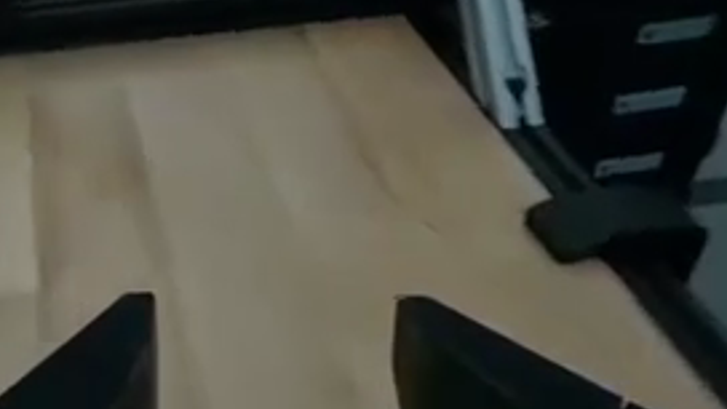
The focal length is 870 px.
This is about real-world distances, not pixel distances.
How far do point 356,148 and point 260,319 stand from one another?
0.108m

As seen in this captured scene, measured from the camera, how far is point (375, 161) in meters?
0.364

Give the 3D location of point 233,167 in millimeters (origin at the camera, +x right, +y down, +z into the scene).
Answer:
(-53, -15, 350)

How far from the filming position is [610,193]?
1.135ft

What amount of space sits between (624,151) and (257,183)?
30.6 centimetres

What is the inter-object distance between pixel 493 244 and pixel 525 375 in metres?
0.247

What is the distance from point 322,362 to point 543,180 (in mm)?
136

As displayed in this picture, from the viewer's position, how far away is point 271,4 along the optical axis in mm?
442

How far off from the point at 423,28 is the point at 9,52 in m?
0.210

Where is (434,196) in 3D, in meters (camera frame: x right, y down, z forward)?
(0.026, -0.003, 0.348)

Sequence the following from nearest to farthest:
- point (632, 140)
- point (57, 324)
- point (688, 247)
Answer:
1. point (57, 324)
2. point (688, 247)
3. point (632, 140)

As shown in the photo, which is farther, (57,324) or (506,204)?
(506,204)

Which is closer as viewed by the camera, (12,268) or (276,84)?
(12,268)

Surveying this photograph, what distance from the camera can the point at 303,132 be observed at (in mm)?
374

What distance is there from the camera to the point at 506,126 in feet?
1.291

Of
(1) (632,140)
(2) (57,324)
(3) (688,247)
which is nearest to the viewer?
(2) (57,324)

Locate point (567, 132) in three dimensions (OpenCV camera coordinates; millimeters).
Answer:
(119, -44, 550)

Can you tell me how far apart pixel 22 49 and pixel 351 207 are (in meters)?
0.191

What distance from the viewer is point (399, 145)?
0.374m

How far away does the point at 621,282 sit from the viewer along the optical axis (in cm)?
32.2

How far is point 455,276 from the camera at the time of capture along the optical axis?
1.031 ft

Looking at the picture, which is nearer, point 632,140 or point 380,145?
point 380,145

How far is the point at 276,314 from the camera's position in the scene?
28.9 cm
